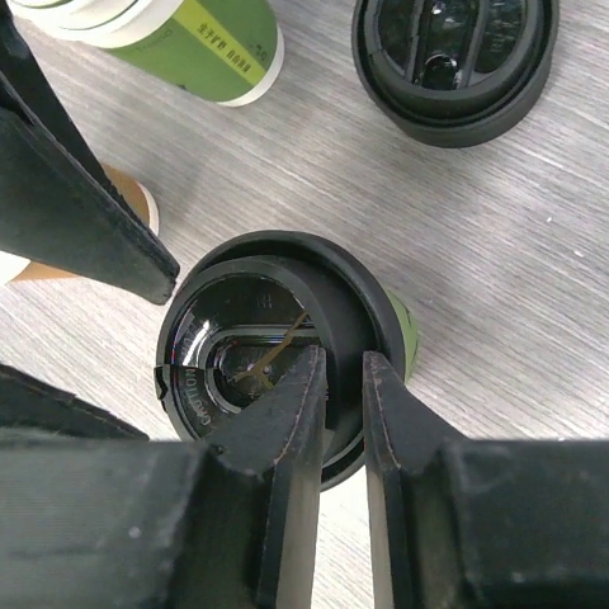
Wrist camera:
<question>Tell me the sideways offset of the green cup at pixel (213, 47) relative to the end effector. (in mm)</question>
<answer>left: 62mm</answer>
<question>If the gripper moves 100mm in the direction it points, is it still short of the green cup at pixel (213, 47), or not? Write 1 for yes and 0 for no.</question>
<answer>1</answer>
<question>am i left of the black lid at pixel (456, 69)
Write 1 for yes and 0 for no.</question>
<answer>1</answer>
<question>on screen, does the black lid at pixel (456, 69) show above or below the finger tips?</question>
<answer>above</answer>
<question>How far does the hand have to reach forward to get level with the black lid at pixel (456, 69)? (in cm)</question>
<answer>12.9cm</answer>
